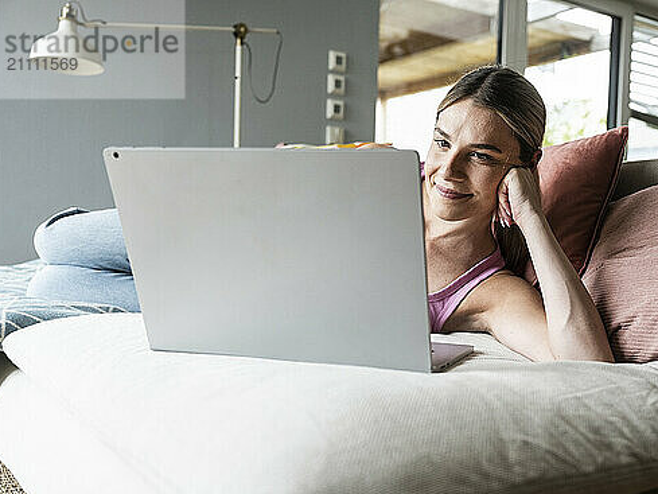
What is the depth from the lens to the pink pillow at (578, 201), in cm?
143.4
